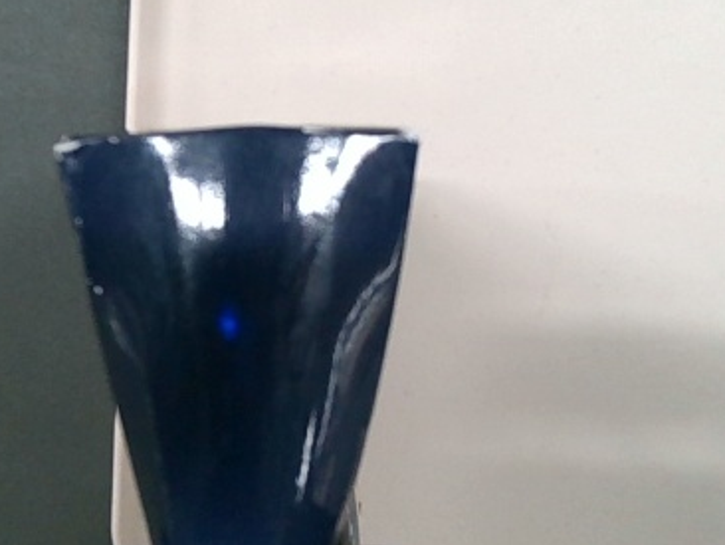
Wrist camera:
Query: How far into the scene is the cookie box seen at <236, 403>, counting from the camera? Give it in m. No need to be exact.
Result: 0.10 m
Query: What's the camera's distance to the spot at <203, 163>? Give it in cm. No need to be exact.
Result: 10 cm
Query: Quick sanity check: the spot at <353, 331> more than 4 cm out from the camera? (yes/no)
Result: yes
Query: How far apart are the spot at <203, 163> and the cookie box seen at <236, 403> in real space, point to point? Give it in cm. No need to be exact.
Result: 3 cm
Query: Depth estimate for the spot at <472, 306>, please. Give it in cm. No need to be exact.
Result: 24 cm
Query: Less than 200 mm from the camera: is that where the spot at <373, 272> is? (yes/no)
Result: yes
